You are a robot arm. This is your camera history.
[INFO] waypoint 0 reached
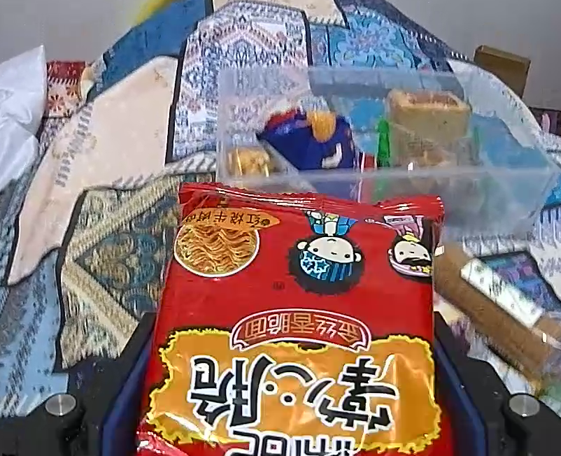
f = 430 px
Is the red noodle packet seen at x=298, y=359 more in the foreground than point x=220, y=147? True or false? True
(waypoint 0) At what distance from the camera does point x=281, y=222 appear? 11.8 cm
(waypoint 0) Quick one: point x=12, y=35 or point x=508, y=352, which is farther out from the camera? Point x=12, y=35
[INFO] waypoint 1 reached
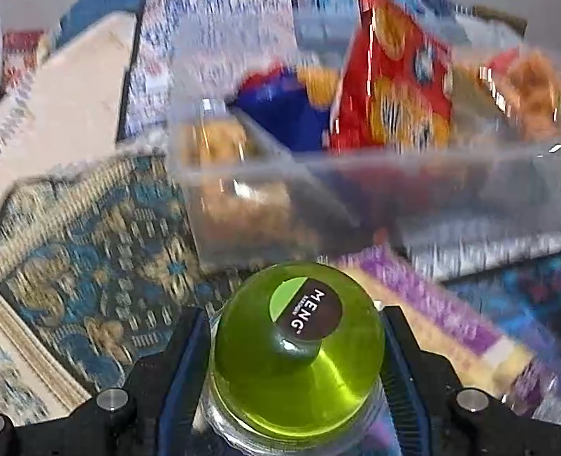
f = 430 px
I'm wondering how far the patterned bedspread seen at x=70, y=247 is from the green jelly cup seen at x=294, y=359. 17.7 cm
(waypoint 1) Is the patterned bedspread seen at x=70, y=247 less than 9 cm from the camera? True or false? False
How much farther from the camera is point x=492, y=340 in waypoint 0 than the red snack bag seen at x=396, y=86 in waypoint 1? 3.1 cm
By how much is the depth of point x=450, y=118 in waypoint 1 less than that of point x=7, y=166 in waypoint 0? 45.0 cm
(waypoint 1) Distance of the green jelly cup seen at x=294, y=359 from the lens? 9.5 cm
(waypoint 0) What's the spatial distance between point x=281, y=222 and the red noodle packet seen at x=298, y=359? 4.2 cm
